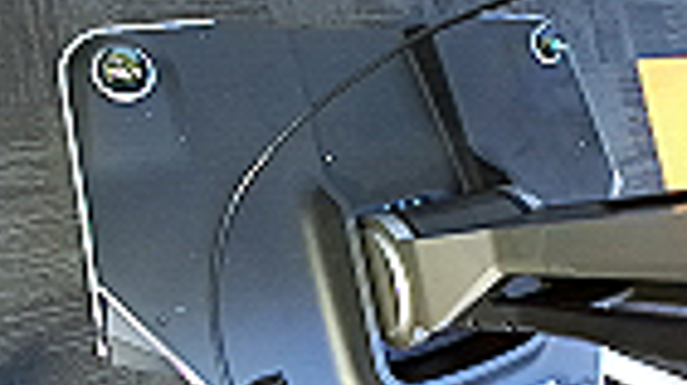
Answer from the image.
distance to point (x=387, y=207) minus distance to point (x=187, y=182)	3.5 in
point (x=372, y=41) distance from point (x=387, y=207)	9.2 in
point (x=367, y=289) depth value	15.6 in
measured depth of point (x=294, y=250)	16.7 in
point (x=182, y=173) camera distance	16.1 in
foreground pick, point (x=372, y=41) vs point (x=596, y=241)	Point (x=596, y=241)
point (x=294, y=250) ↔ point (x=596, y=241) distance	10.6 in
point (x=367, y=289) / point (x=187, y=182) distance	7.7 in
